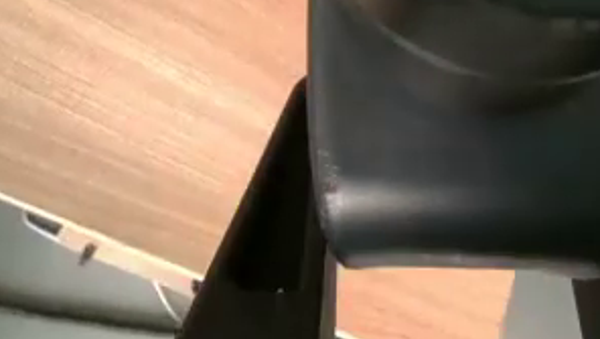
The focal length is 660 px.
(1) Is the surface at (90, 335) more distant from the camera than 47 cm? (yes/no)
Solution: yes
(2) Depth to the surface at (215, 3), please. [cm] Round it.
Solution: 51
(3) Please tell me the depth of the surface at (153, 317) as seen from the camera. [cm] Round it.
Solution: 120
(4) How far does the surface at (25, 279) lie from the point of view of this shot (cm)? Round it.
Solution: 113
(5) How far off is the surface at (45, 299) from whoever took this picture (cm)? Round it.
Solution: 114
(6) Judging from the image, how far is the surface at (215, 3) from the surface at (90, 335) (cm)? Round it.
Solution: 81
